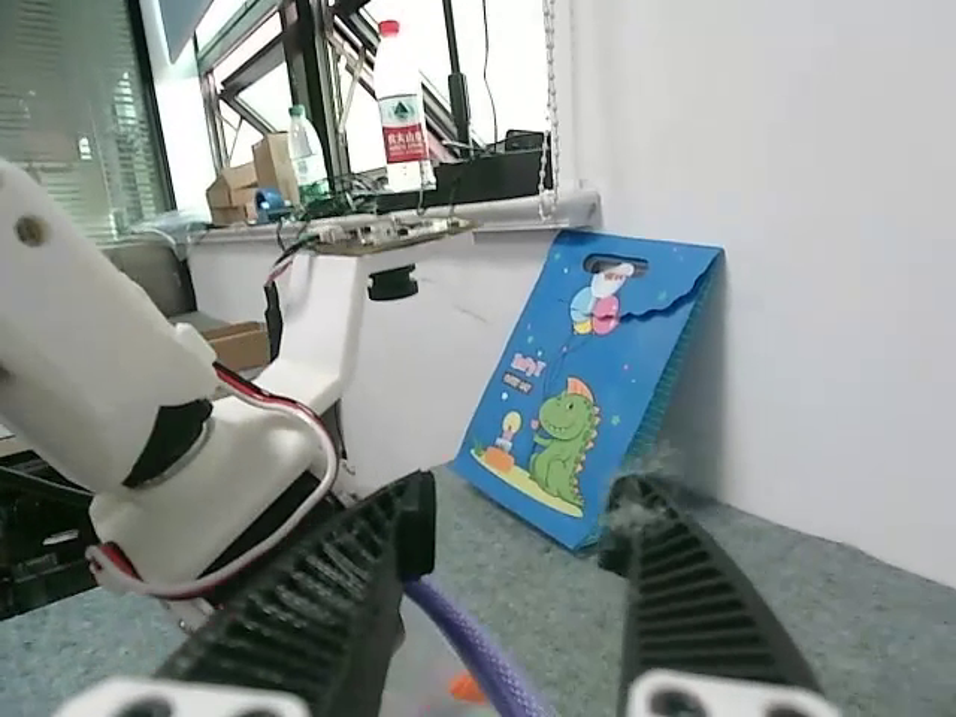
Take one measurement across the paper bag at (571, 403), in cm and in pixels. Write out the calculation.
True size ~ 25.9 cm
Endpoints: (520, 516), (647, 241)
Size in pixels = sqrt((647 - 520)**2 + (516 - 241)**2) = 303 px
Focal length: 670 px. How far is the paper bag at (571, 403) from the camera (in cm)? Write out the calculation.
Distance from the camera = focal length * true size / size in pixels = 670 * 25.9 / 303 = 57.3 cm
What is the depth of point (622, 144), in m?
0.590
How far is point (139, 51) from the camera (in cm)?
207.5
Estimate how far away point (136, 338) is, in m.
0.129
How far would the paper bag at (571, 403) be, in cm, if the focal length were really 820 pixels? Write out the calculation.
Distance from the camera = focal length * true size / size in pixels = 820 * 25.9 / 303 = 70.1 cm
